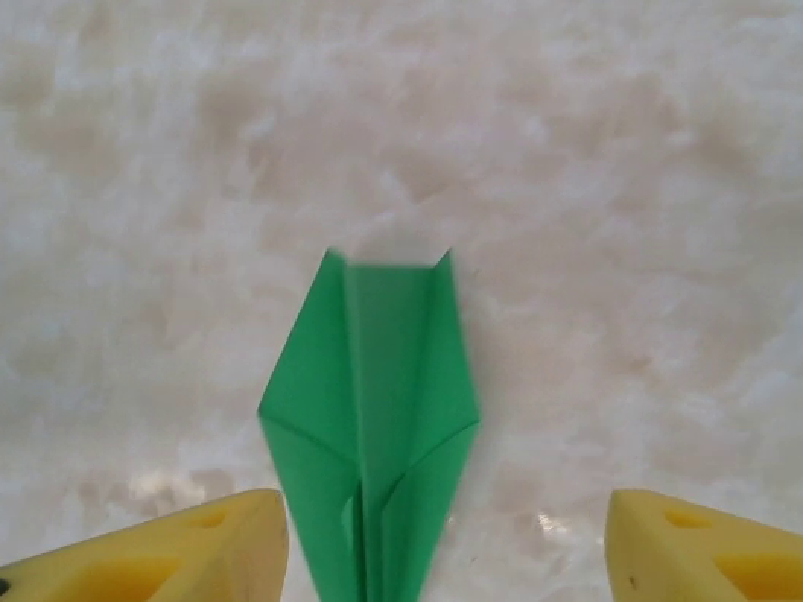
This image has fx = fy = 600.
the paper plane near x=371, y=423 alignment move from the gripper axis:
Left 3.5 centimetres, down 10.8 centimetres.
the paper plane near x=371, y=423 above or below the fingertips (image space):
Above.
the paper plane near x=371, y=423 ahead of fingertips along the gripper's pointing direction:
16.1 centimetres.
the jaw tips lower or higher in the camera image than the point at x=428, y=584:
Higher.
